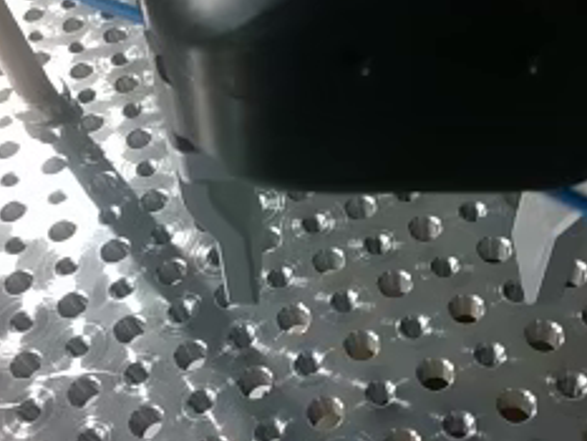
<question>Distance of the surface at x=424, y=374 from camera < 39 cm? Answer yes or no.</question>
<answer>Yes.</answer>
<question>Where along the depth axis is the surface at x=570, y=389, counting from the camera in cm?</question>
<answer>Looks like 17.6 cm.</answer>
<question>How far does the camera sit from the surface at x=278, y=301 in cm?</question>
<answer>It's roughly 20.5 cm from the lens.</answer>
